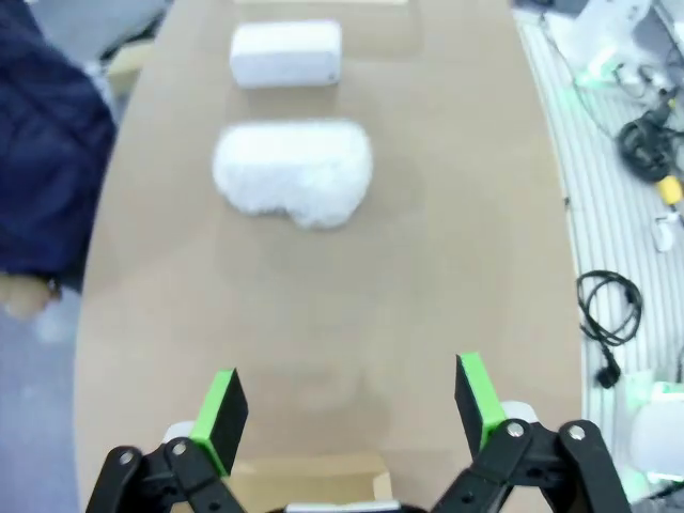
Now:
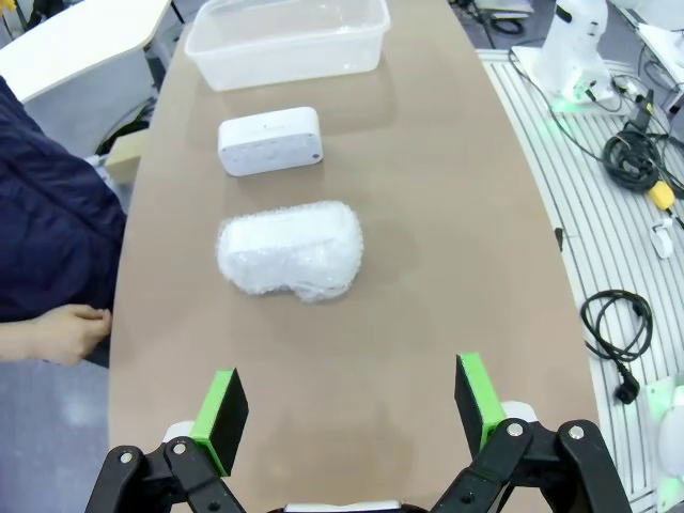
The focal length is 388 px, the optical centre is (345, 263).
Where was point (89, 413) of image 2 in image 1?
[61, 330]
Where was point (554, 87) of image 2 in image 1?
[580, 60]
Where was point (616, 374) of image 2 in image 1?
[599, 356]
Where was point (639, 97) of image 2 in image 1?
[662, 91]
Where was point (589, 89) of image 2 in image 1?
[616, 70]
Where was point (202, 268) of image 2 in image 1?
[194, 180]
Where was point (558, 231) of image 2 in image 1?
[565, 202]
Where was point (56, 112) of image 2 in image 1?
[62, 17]
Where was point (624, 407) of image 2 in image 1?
[603, 391]
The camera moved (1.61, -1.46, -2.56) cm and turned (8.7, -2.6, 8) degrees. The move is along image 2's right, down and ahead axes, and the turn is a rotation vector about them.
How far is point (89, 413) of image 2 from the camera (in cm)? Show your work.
Same point in image 1: (61, 330)
Lens distortion: too large to triangulate
Depth ~ 130.6 cm
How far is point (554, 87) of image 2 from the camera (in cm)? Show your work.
Same point in image 1: (580, 60)
Lens distortion: too large to triangulate
Depth ~ 73.5 cm
